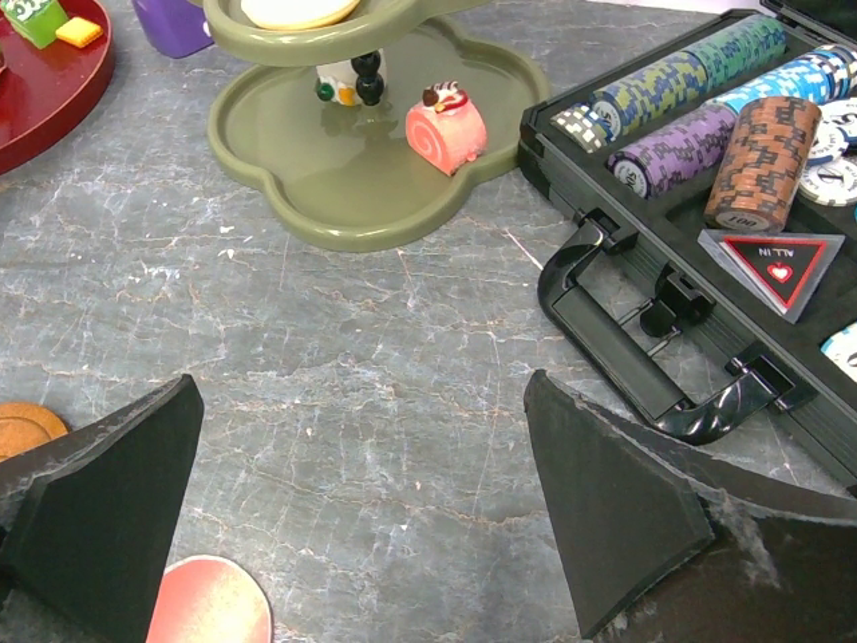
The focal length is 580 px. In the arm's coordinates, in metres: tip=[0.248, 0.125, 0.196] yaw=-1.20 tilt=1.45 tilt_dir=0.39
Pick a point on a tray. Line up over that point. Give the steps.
Tray: at (309, 150)
Where the gripper would land: (411, 543)
Offset right in the picture ≈ -0.071 m
Offset up in the picture ≈ 0.305 m
Picture right, in the arm's axes = (cos(yaw), sin(yaw)) = (cos(-1.20), sin(-1.20)) = (0.362, -0.932)
Picture up, in the arm's axes = (-sin(yaw), cos(yaw)) = (0.932, 0.362)
Move = offset right × picture right + offset up × picture up = -0.071 × (0.362, -0.932) + 0.305 × (0.932, 0.362) = (0.259, 0.177) m
Target = tip + move = (0.248, 0.125) + (0.259, 0.177) = (0.507, 0.302) m
Length of the move = √(0.259² + 0.177²) = 0.314 m
Lined up before moving (within 0.02 m)? 0.314 ≥ 0.02, so no
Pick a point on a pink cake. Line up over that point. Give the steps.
Pink cake: at (443, 119)
Where the gripper would land: (411, 543)
Offset right in the picture ≈ 0.036 m
Offset up in the picture ≈ 0.271 m
Picture right, in the arm's axes = (cos(yaw), sin(yaw)) = (cos(-1.20), sin(-1.20)) = (0.362, -0.932)
Picture up, in the arm's axes = (-sin(yaw), cos(yaw)) = (0.932, 0.362)
Move = offset right × picture right + offset up × picture up = 0.036 × (0.362, -0.932) + 0.271 × (0.932, 0.362) = (0.266, 0.065) m
Target = tip + move = (0.248, 0.125) + (0.266, 0.065) = (0.514, 0.190) m
Length of the move = √(0.266² + 0.065²) = 0.274 m
Lined up before moving (within 0.02 m)? 0.274 ≥ 0.02, so no
